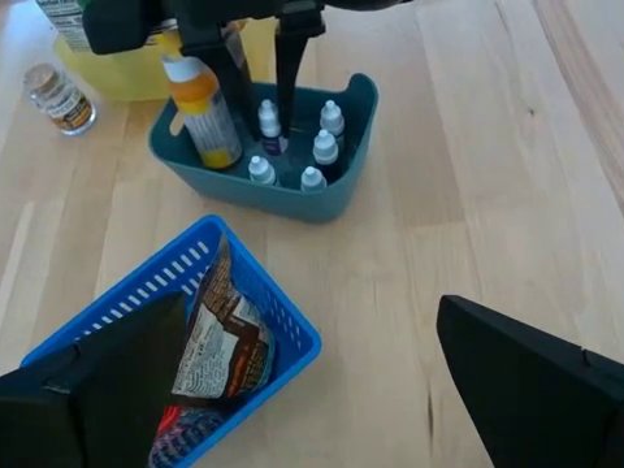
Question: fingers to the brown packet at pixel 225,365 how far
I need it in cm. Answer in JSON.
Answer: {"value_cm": 13.9}

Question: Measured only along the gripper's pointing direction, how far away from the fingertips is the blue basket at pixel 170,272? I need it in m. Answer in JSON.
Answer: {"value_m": 0.157}

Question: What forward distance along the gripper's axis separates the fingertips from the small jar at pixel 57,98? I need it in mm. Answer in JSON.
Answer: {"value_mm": 307}

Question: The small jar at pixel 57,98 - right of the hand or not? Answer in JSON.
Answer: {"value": false}

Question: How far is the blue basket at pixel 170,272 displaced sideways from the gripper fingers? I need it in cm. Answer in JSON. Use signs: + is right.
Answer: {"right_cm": -7.7}

